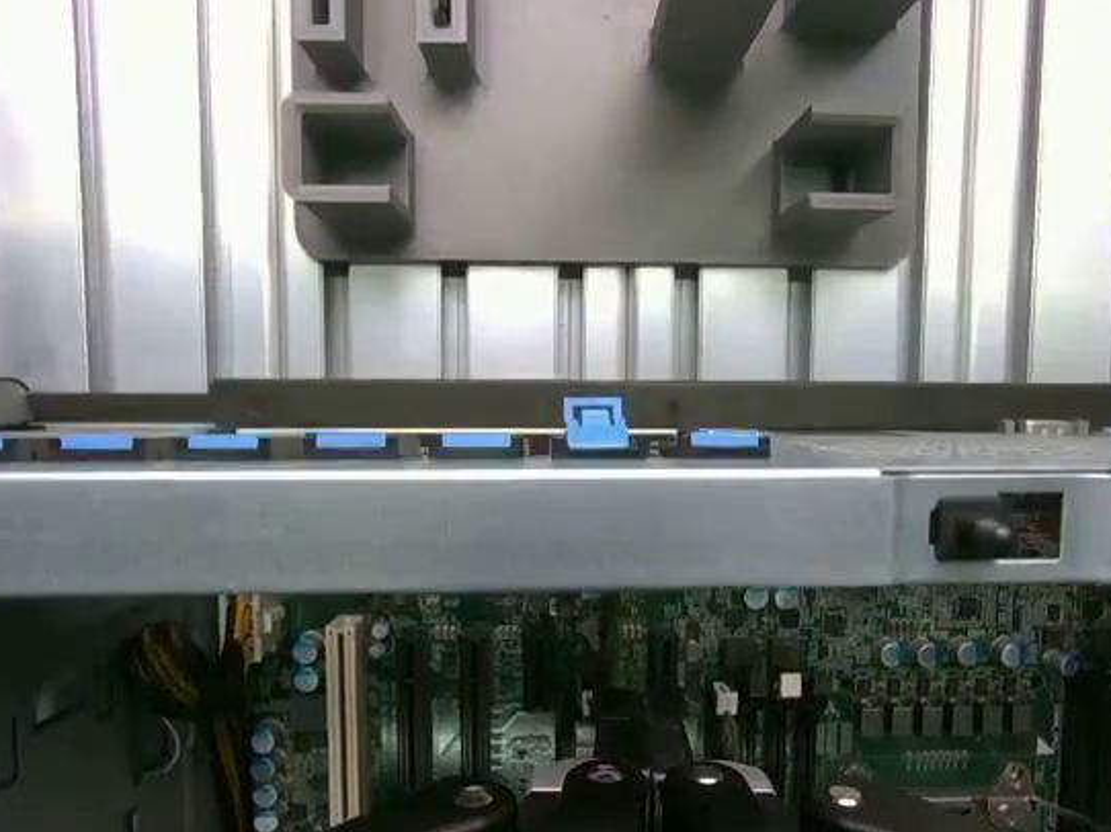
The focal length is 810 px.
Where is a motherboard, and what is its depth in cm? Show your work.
Location: (925, 689)
Edge pixels: (253, 717), (1060, 714)
Apparent size = sqrt((1060 - 253)**2 + (717 - 714)**2) = 807 px
Real size ~ 27.4 cm
Depth = focal length * real size / apparent size = 810 * 27.4 / 807 = 27.5 cm
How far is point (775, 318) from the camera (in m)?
0.282
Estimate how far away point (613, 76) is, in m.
0.269
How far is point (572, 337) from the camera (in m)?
0.280
